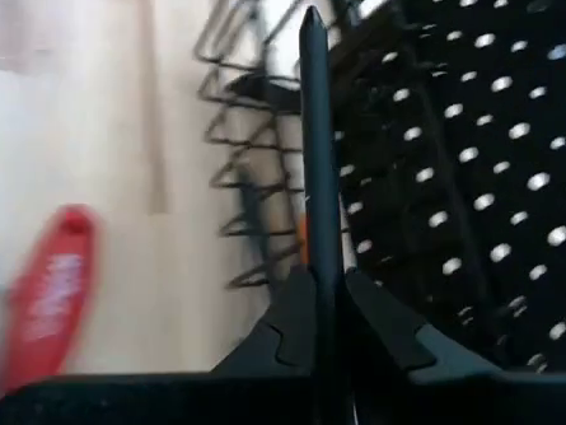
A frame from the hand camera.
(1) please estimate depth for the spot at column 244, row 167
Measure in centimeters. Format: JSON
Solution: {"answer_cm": 25.2}
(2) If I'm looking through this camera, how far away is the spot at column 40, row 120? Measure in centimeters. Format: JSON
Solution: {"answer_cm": 18.9}
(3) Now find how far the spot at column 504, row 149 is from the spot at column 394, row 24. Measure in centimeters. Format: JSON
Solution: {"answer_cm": 10.4}
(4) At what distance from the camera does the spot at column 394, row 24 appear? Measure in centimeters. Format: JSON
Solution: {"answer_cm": 24.5}
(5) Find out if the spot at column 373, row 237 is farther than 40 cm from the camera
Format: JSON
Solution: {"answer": false}
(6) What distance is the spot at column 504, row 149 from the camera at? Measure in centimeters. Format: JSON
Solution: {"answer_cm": 19.4}
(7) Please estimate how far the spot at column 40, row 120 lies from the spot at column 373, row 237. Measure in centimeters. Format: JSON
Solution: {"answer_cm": 18.4}
